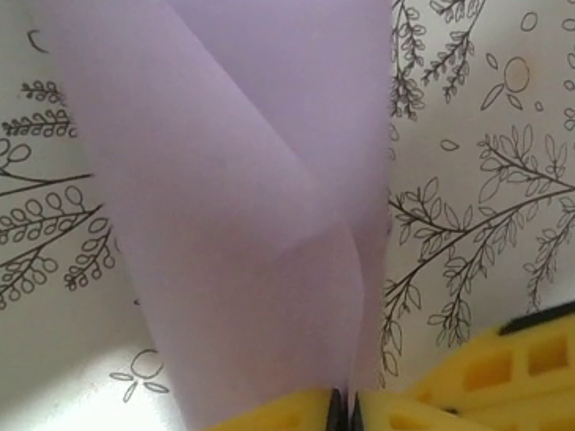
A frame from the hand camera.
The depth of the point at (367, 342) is 13.8 cm.
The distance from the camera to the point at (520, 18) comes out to 14.7 cm.
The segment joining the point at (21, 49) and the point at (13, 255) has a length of 3.3 cm.
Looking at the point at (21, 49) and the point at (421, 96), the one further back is the point at (421, 96).
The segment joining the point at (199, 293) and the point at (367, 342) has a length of 4.3 cm.
